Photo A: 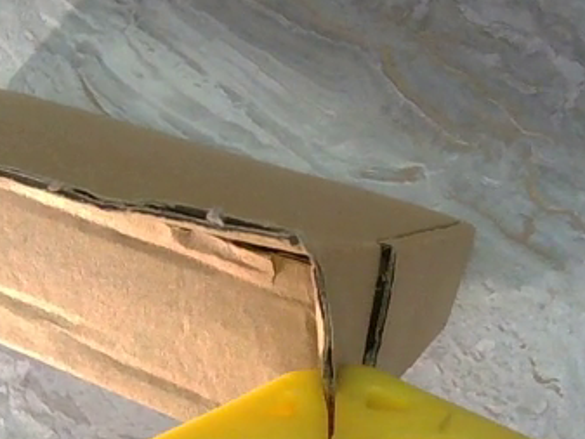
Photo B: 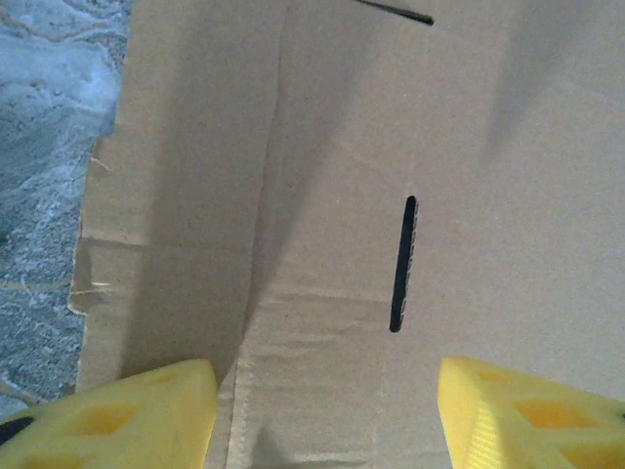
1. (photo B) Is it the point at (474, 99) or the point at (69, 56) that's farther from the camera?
point at (474, 99)
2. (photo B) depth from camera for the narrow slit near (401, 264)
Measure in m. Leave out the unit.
0.115
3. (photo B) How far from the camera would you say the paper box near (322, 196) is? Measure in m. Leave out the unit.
0.105
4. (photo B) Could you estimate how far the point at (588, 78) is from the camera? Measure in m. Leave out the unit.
0.152
